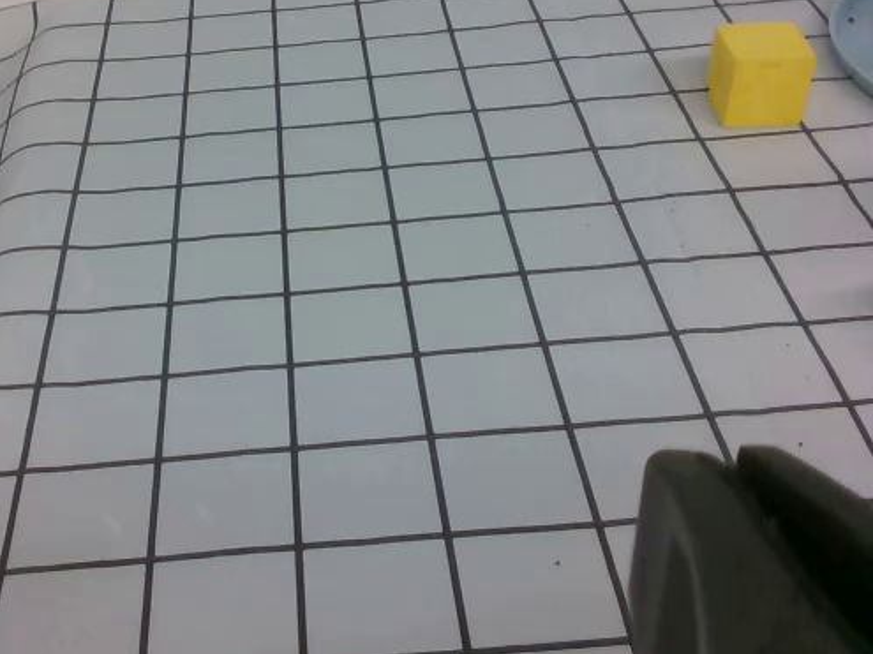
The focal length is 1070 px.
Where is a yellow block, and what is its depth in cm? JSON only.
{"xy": [761, 69], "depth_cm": 48.5}
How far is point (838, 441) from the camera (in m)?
0.362
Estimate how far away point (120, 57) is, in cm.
58.2
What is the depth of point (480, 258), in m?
0.441
